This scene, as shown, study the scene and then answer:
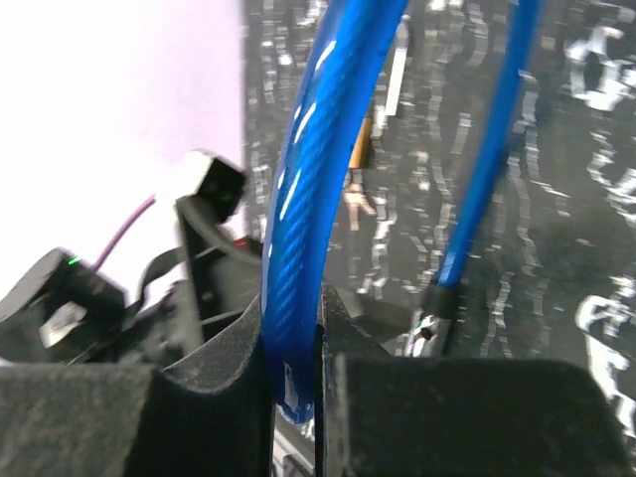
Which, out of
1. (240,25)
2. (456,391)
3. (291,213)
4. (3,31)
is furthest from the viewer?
(240,25)

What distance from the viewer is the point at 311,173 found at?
0.076 meters

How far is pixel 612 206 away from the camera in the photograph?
8.11 inches

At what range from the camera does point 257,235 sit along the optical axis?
654 mm

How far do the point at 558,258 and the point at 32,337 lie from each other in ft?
0.992

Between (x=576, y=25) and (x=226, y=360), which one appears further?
(x=576, y=25)

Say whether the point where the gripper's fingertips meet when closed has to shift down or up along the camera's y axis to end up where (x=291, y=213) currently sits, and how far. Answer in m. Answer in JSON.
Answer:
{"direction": "up", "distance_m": 0.024}

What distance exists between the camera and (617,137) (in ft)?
0.668

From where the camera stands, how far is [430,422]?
0.030m

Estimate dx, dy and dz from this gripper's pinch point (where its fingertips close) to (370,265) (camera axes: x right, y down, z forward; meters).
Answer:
(0.054, 0.006, 0.241)

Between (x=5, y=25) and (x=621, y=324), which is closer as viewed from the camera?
(x=621, y=324)

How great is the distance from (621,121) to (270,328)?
0.205 metres

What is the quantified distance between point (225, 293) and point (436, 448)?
0.682 feet

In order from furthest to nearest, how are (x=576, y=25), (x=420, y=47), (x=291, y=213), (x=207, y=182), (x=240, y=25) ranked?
(x=240, y=25)
(x=420, y=47)
(x=207, y=182)
(x=576, y=25)
(x=291, y=213)

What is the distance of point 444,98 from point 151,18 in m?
0.590

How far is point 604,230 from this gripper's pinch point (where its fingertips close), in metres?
0.161

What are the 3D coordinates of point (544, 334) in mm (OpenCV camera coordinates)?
(126, 54, 238)

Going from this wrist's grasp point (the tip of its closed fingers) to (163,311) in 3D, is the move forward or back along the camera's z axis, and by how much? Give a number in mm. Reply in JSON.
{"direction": "forward", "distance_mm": 126}

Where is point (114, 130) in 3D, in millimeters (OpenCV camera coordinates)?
(-316, -167, 670)

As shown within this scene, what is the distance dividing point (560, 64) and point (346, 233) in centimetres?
23.8

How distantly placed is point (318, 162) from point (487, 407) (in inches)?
2.08

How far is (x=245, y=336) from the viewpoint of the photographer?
9.4cm

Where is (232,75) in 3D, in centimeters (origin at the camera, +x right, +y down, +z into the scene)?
(-14.9, -28.3, 75.0)

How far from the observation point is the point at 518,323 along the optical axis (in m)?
0.253

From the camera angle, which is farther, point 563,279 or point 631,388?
point 563,279

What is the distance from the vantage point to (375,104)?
38.0cm

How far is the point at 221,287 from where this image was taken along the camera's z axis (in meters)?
0.230
